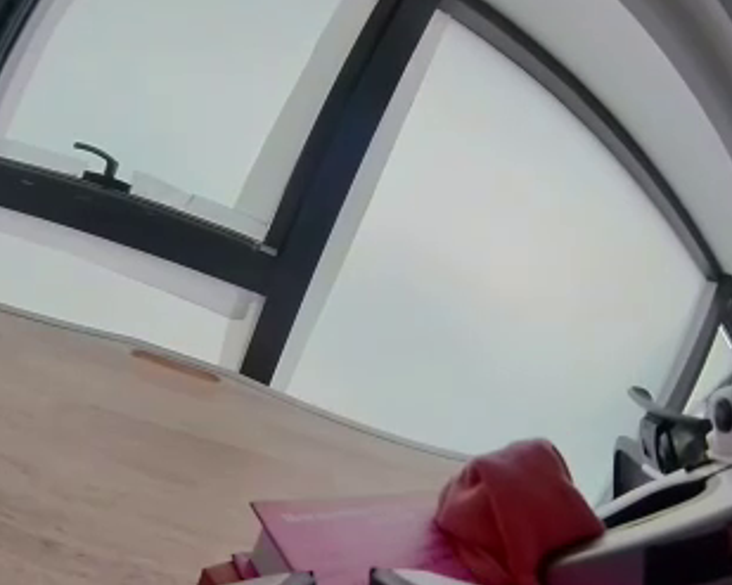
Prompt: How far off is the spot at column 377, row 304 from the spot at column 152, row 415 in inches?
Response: 27.1 inches

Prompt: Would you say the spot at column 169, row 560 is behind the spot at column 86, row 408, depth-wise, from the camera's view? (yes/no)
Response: No

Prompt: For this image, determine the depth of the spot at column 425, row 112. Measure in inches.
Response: 36.5 inches

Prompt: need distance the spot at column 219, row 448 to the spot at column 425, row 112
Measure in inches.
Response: 36.7 inches

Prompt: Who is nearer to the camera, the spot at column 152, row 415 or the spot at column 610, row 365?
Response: The spot at column 152, row 415

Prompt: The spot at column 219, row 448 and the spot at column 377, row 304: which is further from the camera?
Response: The spot at column 377, row 304

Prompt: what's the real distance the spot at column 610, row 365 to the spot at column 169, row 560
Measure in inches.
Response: 56.7 inches

